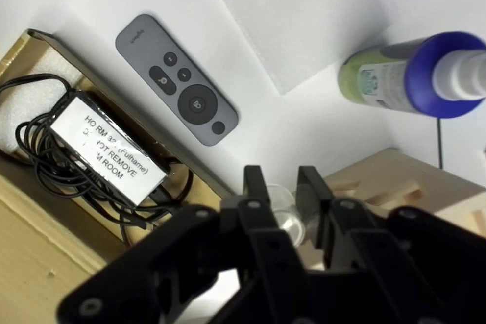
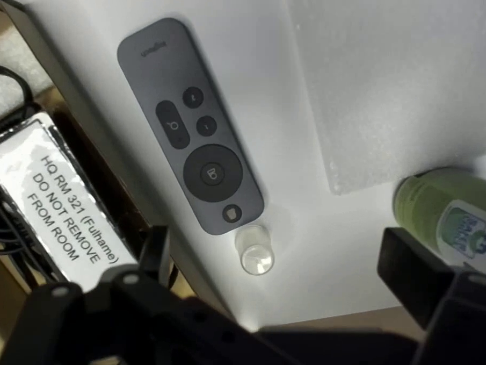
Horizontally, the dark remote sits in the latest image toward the left.
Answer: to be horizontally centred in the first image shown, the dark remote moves right.
